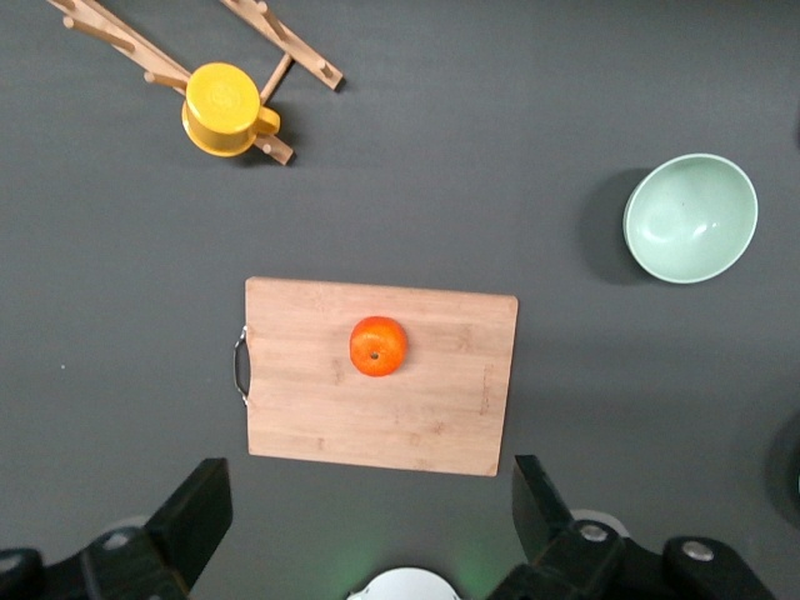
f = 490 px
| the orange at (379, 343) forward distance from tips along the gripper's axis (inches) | 15 |
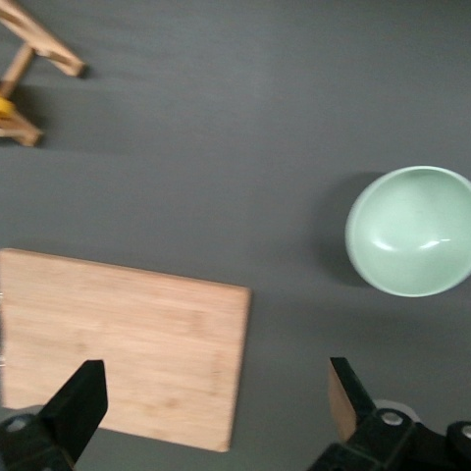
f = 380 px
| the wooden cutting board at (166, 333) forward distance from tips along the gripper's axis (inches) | 12 |
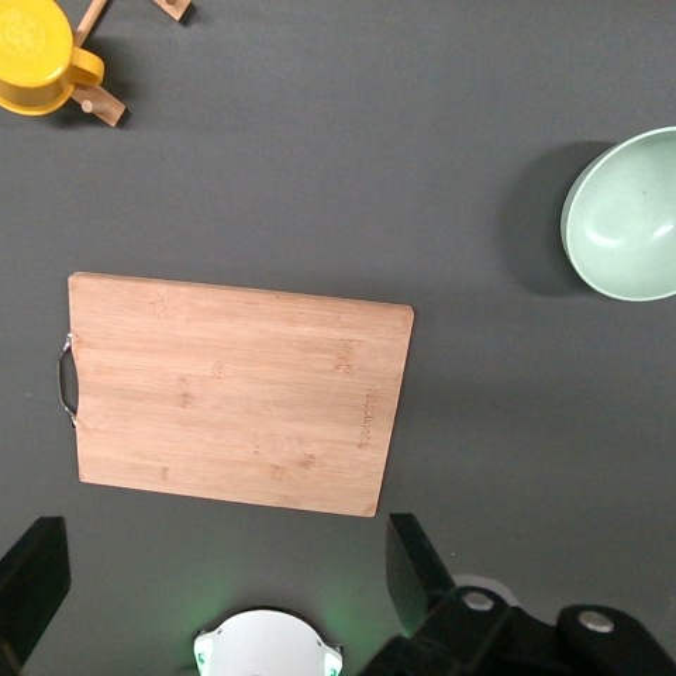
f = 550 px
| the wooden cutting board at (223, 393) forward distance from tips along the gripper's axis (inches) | 15 |
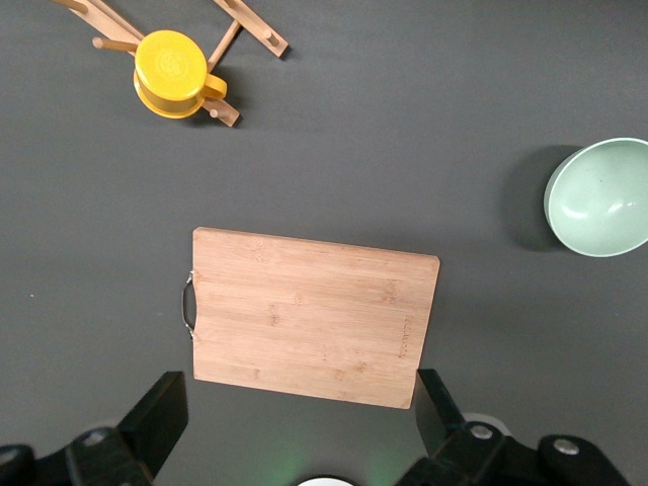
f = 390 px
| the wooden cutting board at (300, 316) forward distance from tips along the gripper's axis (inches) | 15 |
